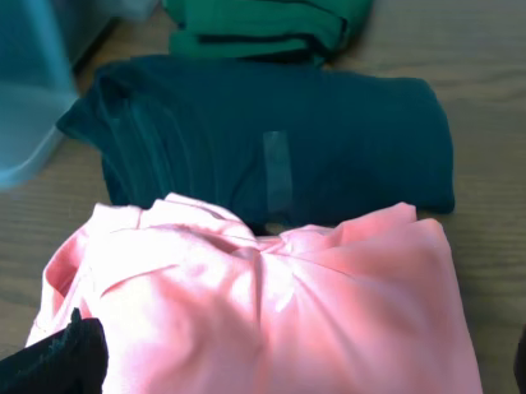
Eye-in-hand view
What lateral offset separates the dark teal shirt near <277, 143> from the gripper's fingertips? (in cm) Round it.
2 left
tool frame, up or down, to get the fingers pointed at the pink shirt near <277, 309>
down
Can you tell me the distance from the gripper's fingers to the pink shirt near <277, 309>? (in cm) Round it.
7
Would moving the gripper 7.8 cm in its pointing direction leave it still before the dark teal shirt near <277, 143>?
Yes.
